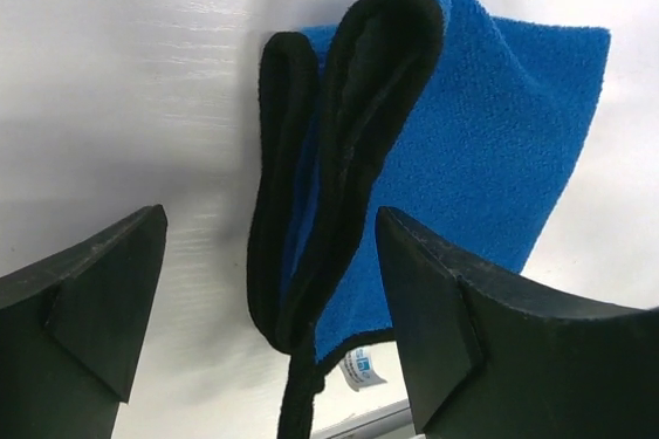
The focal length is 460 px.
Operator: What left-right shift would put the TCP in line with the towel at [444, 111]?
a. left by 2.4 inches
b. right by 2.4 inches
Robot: b. right by 2.4 inches
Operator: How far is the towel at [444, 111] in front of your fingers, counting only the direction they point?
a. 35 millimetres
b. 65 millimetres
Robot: a. 35 millimetres
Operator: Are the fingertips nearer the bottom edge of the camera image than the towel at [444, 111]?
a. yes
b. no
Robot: a. yes
